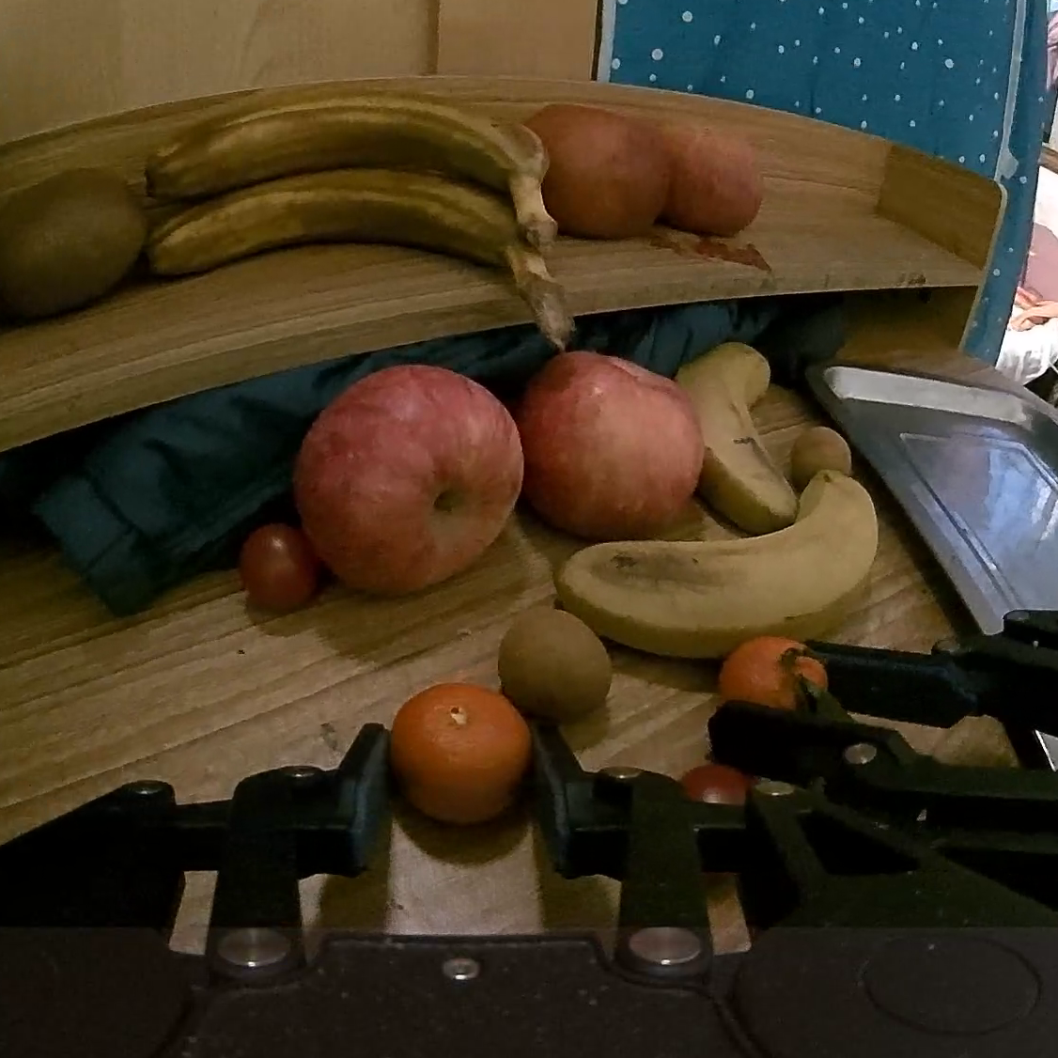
After a horizontal flip of the image, would the cherry tomato seen at (x=277, y=561) sit on the left side of the plain tangerine seen at (x=460, y=743)?
Answer:
no
Scanning upward from the bottom edge of the image, which of the cherry tomato seen at (x=277, y=561) or the plain tangerine seen at (x=460, y=743) do you hit last?
Answer:
the cherry tomato
Which way should the camera pan to push the blue cloth seen at (x=789, y=27) out of the frame as quickly as possible: left or right?
Answer:
left
If the cherry tomato seen at (x=277, y=561) and the plain tangerine seen at (x=460, y=743) swapped places, which way would the cherry tomato seen at (x=277, y=561) have to move across the image, left or right?
Answer:
right
